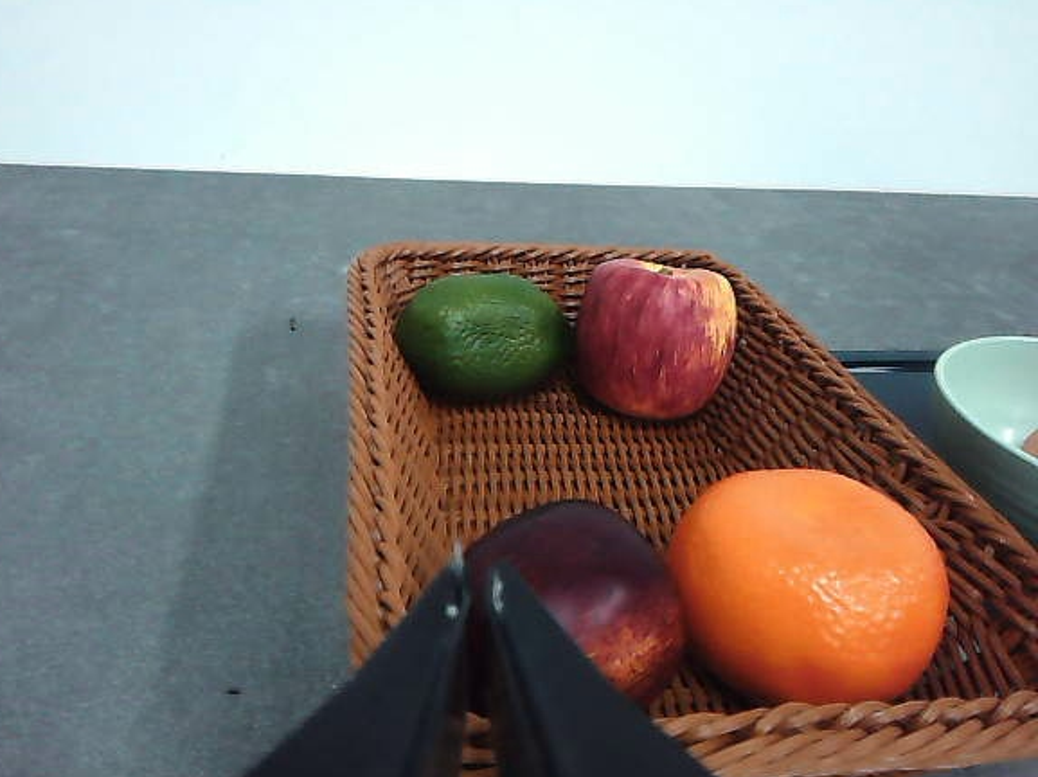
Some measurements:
Measure the width of the red-yellow apple located at (659, 335) from the image. 6.8 cm
What is the Euclidean distance between the flat orange fruit located at (808, 585) and the red-yellow apple located at (659, 335)? 14.8 cm
Which object, the flat orange fruit located at (808, 585) or the dark green fruit located at (481, 335), has more distance to the camera? the dark green fruit
depth from camera for the red-yellow apple located at (659, 335) 34.4 cm
